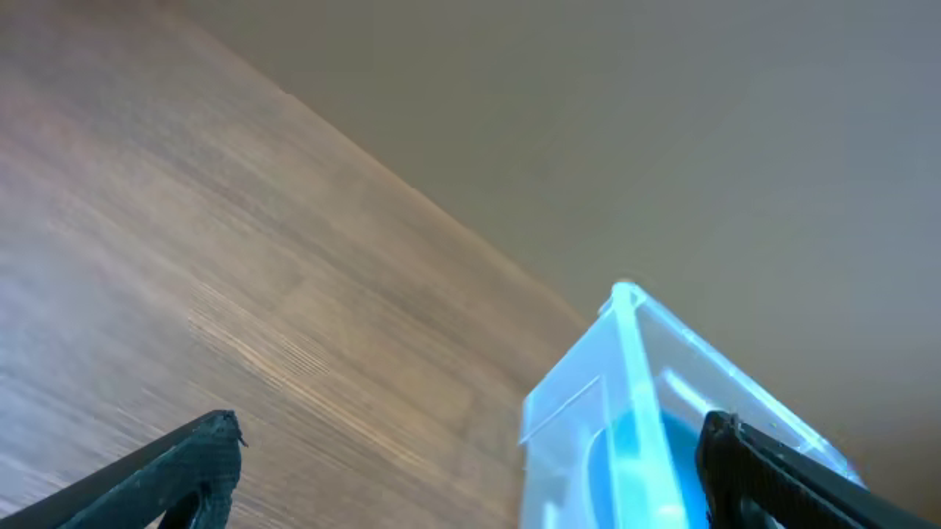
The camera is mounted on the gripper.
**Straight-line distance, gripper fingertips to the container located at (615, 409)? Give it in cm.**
Close to 21.4 centimeters.

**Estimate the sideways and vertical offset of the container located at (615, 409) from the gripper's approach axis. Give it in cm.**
Shift 8.6 centimeters right and 12.9 centimeters down.

